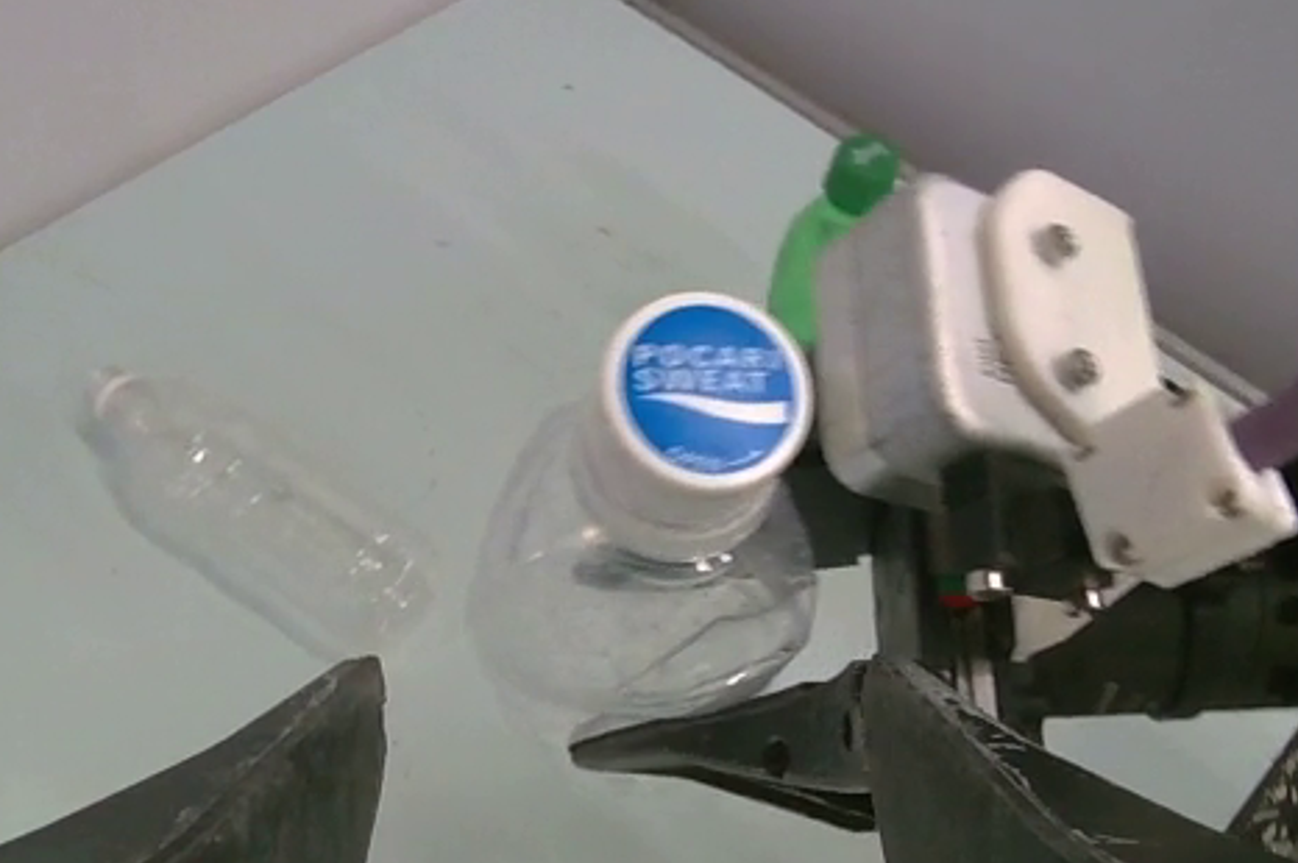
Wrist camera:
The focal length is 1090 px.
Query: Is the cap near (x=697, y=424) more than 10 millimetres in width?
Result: yes
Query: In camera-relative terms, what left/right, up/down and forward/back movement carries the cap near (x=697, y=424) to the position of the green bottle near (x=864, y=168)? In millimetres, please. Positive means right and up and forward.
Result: [+91, +153, +327]
